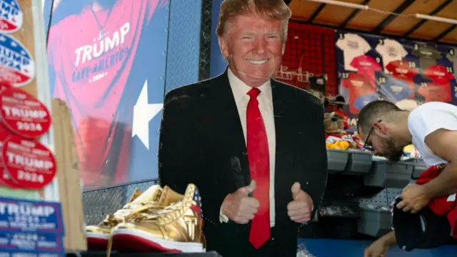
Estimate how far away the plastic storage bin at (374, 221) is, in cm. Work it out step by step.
Edges: (357, 220), (391, 220)
Actual size parallel to the image plane ≈ 18.5 cm
Size in pixels = 391 − 357 = 34 px
Focal length ≈ 420 px
Depth = focal length × actual size / size in pixels = 420 × 18.5 / 34 = 228.5 cm
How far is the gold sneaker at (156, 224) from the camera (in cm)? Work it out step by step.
Edges: (108, 238), (204, 238)
Actual size parallel to the image plane ≈ 21.1 cm
Size in pixels = 204 − 108 = 96 px
Depth = focal length × actual size / size in pixels = 420 × 21.1 / 96 = 92.3 cm
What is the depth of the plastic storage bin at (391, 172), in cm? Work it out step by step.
Edges: (364, 175), (410, 180)
Actual size parallel to the image plane ≈ 25.8 cm
Size in pixels = √((410 − 364)² + (180 − 175)²) = 46 px
Depth = focal length × actual size / size in pixels = 420 × 25.8 / 46 = 235.6 cm
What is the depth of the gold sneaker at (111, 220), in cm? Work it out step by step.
Edges: (87, 244), (161, 188)
Actual size parallel to the image plane ≈ 20.7 cm
Size in pixels = √((161 − 87)² + (244 − 188)²) = 93 px
Depth = focal length × actual size / size in pixels = 420 × 20.7 / 93 = 93.5 cm
